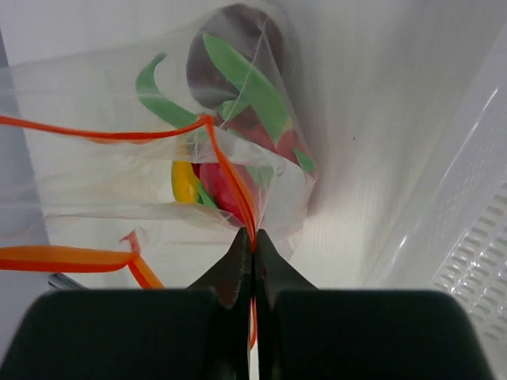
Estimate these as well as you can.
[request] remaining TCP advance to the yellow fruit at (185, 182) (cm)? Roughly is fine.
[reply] 12 cm
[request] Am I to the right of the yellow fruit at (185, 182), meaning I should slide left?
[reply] yep
